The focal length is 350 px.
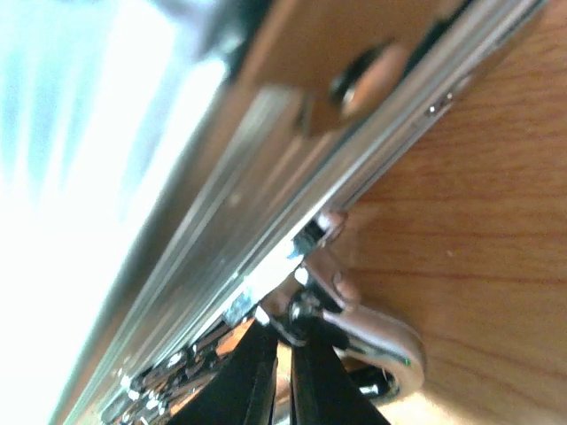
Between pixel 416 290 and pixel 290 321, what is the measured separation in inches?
1.28

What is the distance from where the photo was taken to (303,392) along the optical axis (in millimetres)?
61

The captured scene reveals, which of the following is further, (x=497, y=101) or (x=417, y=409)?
(x=417, y=409)

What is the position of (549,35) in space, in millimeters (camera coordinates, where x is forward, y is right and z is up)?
(54, 42, 28)

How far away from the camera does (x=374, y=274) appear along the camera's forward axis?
0.083 metres

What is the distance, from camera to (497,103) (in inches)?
2.38

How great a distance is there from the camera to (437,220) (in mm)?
72

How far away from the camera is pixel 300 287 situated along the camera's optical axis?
0.061m

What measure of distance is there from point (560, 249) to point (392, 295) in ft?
0.112

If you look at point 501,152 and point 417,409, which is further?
point 417,409

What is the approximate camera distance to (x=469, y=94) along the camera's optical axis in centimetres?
6.2

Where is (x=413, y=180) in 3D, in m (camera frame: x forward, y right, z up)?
(0.072, 0.027, 0.006)

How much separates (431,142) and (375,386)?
2.17 inches

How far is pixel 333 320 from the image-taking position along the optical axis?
6.2 cm

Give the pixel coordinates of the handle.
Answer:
(383, 341)

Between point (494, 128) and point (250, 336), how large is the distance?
2.48 inches

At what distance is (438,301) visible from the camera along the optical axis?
0.076m
